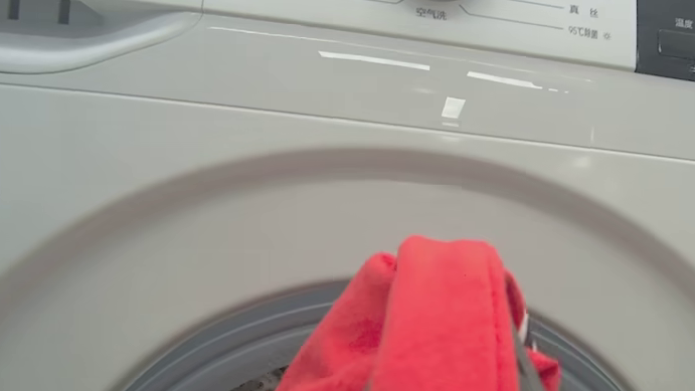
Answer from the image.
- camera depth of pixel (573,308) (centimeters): 20.2
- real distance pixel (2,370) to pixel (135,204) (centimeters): 9.4
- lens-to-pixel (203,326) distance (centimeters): 22.3
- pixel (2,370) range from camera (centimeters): 23.2
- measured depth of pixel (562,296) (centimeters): 20.3
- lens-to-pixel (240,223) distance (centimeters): 22.1
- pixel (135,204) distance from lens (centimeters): 22.2
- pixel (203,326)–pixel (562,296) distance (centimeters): 15.8
